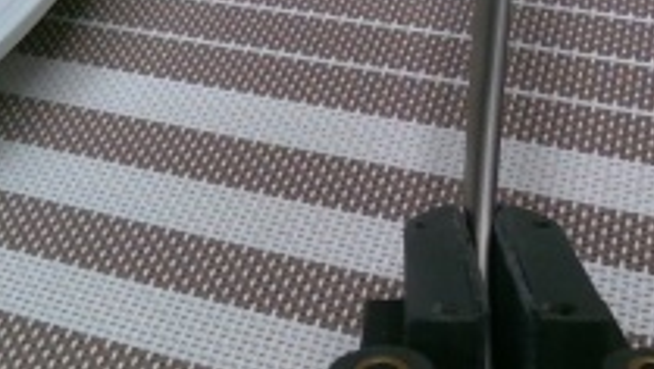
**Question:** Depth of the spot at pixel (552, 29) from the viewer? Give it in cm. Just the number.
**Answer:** 14.1

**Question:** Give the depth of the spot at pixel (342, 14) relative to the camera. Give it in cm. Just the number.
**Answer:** 15.5

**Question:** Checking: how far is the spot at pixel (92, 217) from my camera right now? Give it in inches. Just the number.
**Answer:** 5.3

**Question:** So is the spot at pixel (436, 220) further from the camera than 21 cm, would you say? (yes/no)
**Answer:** No

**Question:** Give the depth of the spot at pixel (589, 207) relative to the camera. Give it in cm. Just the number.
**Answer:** 11.6

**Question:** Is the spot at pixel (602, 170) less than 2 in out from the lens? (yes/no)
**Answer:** No

